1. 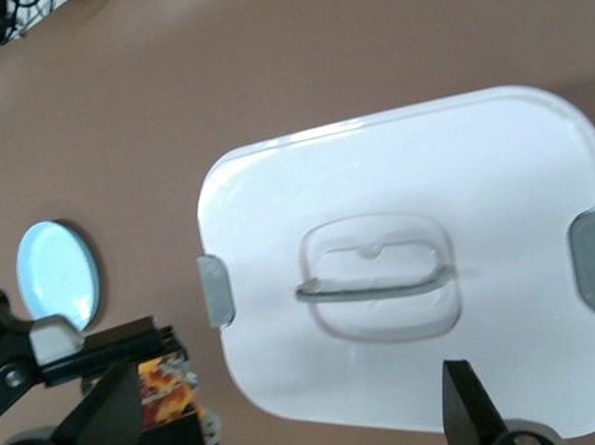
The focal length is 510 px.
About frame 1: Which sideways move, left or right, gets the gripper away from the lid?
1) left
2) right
1
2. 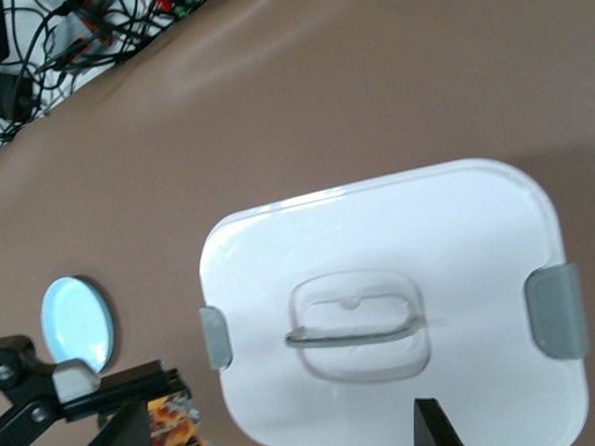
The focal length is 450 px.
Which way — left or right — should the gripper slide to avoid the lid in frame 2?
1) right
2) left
2
